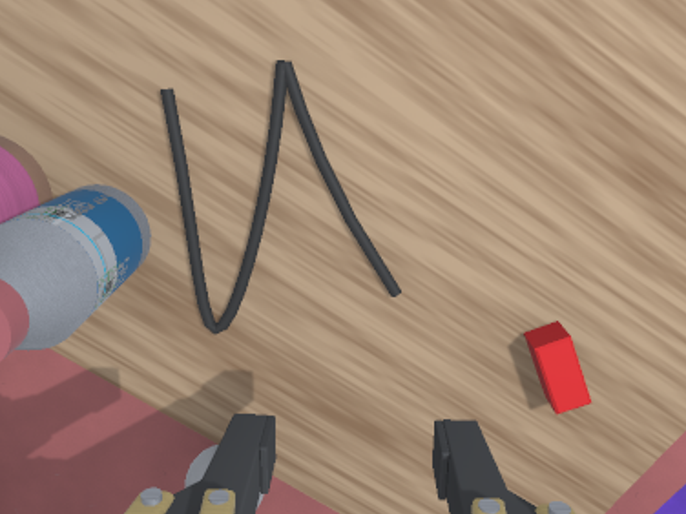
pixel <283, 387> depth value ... 14 in
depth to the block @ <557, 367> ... 13 in
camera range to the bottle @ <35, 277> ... 9 in
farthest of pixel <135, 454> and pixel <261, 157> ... pixel <135, 454>
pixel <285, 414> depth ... 14 in
